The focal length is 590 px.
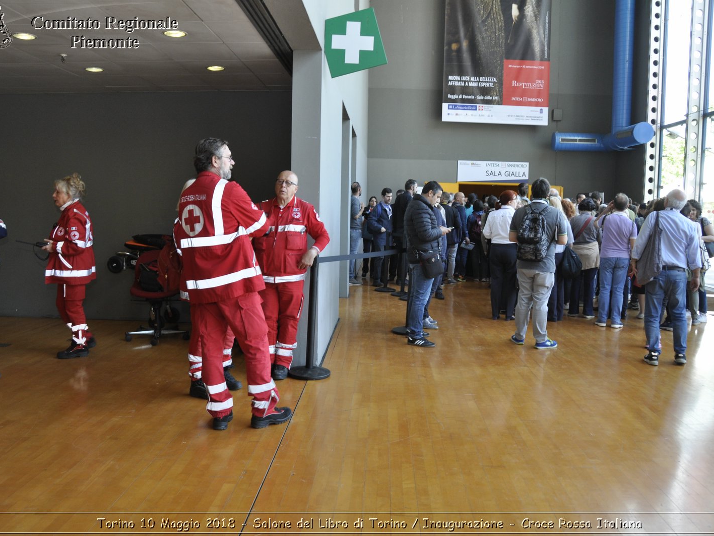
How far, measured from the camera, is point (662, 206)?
19.4ft

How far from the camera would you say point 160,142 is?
6.49m

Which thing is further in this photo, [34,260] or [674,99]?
[674,99]

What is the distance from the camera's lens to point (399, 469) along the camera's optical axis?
9.70 ft

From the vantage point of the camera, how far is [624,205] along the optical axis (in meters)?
6.51

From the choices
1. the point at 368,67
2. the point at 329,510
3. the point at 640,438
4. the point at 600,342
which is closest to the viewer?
the point at 329,510

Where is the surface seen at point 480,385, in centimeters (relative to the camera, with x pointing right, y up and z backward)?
(93, -88, -445)

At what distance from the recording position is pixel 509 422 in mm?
3660

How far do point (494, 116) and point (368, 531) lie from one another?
11763 millimetres

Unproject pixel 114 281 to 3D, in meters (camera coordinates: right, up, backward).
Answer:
(-2.68, -0.14, -6.63)

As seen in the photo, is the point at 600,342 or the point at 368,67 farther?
the point at 600,342

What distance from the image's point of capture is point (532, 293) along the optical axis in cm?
564

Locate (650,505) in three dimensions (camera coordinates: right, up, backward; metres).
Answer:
(1.31, -1.06, -2.62)

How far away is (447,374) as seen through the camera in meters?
4.75

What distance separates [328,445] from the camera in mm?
3246

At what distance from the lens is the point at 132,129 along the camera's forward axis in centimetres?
649

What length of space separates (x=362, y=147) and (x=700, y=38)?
20.9 ft

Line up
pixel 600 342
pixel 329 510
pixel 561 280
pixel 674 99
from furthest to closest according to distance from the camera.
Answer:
pixel 674 99, pixel 561 280, pixel 600 342, pixel 329 510

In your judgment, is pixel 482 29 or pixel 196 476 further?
pixel 482 29

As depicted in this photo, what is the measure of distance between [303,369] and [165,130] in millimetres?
3385

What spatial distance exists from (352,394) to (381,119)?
32.7 ft

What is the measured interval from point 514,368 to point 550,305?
2.39 metres

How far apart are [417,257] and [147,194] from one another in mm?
3080
